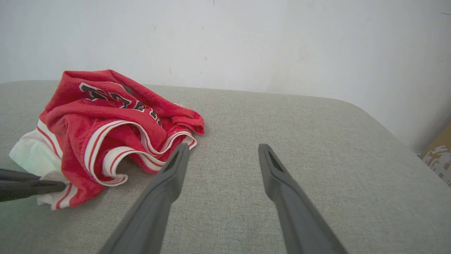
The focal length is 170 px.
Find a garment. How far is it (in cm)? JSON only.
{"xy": [107, 121], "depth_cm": 18.9}
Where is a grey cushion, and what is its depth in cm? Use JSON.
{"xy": [381, 197], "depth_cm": 20.7}
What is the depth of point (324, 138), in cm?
28.7
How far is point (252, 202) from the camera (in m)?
0.191
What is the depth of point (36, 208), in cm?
17.2
